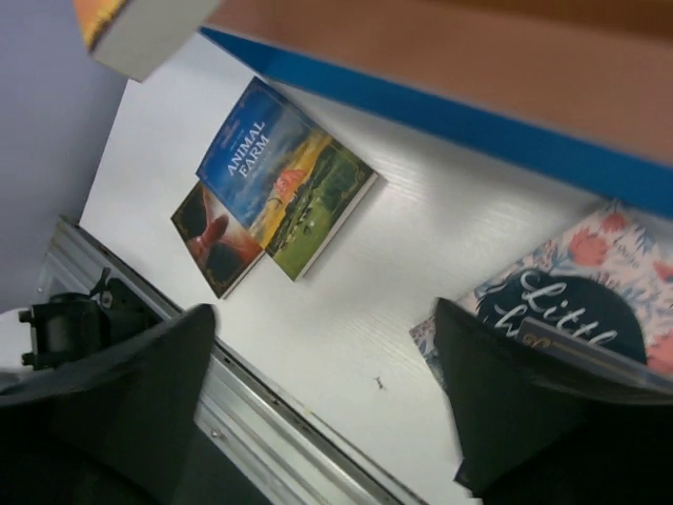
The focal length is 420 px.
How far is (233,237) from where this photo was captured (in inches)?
19.68

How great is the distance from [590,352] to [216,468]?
1.421ft

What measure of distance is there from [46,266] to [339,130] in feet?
1.934

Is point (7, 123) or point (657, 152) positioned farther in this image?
point (7, 123)

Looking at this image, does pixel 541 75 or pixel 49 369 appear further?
pixel 49 369

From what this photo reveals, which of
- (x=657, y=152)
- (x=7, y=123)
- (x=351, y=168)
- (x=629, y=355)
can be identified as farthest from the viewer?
(x=7, y=123)

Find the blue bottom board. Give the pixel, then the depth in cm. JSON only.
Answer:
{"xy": [421, 105], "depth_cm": 39.7}

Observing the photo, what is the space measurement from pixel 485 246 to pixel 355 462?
0.815 feet

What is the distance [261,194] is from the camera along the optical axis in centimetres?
47.3

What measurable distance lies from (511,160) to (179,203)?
418 millimetres

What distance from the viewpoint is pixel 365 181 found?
0.411 metres

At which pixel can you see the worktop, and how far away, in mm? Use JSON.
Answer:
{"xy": [400, 274], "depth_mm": 406}

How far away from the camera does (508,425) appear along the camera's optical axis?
0.279ft

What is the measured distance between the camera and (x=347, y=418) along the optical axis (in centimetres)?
42.3

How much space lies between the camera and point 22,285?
0.710 meters

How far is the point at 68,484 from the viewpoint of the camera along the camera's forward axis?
0.069 metres

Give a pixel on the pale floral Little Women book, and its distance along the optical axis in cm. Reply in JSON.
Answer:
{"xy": [589, 305], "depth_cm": 31.0}

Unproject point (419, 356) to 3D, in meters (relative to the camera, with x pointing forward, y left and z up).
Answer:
(0.391, -0.076, -0.095)

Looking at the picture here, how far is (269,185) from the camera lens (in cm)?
46.7

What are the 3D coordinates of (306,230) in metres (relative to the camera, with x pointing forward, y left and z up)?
(0.441, 0.033, 0.026)
